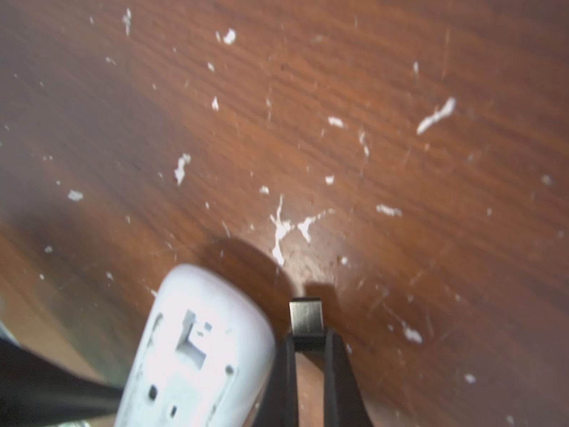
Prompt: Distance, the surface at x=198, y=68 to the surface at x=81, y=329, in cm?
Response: about 17.9 centimeters

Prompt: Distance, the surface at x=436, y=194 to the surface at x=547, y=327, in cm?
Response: about 5.0 centimeters

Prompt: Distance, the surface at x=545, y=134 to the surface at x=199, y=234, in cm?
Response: about 13.2 centimeters

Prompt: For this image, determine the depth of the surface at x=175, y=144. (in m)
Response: about 0.119 meters

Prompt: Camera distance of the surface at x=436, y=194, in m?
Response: about 0.076 meters

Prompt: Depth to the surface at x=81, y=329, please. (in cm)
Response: about 17.3 centimeters

